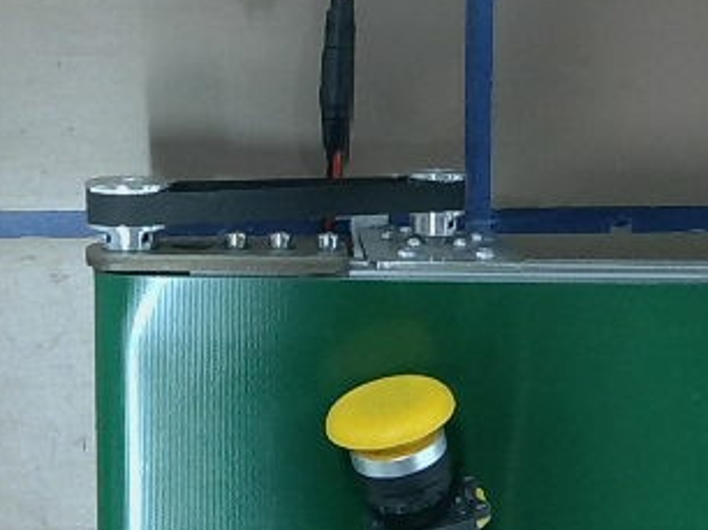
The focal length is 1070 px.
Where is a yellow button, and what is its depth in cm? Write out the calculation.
Location: (389, 417)
Opposite edges: (327, 416), (450, 416)
Apparent size = 450 − 327 = 123 px
Actual size ≈ 3.7 cm
Depth = focal length × actual size ÷ apparent size = 1070 × 3.7 ÷ 123 = 32.2 cm
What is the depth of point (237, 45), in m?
0.389
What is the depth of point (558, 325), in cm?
33.0
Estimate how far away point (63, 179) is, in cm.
39.7
